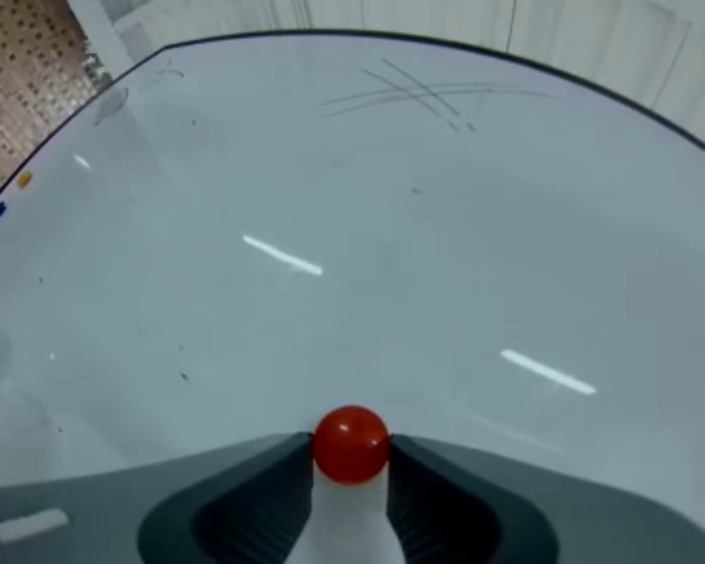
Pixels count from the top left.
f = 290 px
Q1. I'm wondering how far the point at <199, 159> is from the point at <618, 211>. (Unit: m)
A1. 0.326

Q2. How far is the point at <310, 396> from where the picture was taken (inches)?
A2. 4.8

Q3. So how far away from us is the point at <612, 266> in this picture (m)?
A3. 0.138

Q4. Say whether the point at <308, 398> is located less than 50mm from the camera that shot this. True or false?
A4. False.

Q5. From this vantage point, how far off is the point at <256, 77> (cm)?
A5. 29.1

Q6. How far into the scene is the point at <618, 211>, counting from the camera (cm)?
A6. 15.8

